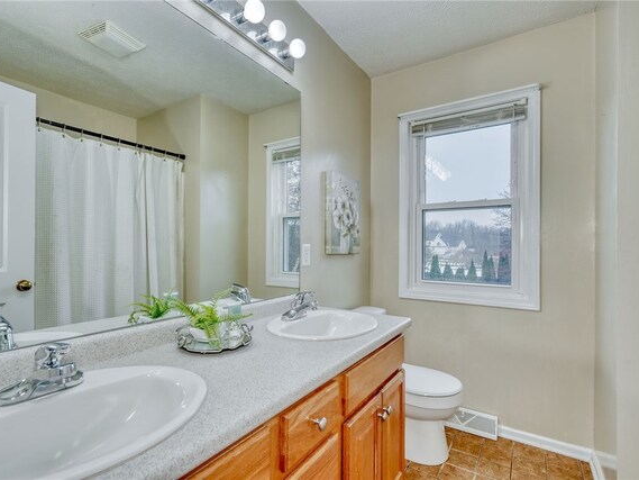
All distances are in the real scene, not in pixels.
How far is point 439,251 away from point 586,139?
1030 millimetres

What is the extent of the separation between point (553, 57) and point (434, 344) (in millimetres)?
1913

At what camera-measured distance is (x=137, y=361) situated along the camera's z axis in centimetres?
87

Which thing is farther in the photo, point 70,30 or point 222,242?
point 222,242

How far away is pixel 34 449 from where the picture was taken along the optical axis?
58cm

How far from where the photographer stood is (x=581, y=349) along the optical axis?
1920 mm

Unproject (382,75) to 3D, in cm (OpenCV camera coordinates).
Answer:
(47, -125, 255)

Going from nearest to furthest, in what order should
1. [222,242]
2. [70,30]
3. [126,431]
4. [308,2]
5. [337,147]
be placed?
[126,431] → [70,30] → [222,242] → [308,2] → [337,147]

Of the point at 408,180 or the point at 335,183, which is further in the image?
the point at 408,180

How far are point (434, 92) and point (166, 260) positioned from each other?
6.97ft

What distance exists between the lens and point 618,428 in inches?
55.8

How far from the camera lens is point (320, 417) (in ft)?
2.86

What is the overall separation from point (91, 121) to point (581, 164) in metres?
2.35

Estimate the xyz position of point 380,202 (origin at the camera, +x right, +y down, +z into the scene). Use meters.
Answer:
(0.46, -0.28, 2.56)

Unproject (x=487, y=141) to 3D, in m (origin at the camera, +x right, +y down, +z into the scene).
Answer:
(1.11, -0.66, 2.25)

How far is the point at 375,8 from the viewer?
6.04 feet

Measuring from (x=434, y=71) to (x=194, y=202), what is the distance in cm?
201

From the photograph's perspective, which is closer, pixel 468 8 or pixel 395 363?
pixel 395 363

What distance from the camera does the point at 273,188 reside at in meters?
1.60

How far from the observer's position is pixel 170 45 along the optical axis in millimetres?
1144

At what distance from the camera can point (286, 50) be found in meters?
1.64

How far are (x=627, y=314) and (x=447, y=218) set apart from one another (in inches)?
44.8

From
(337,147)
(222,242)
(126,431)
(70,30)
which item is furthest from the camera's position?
(337,147)
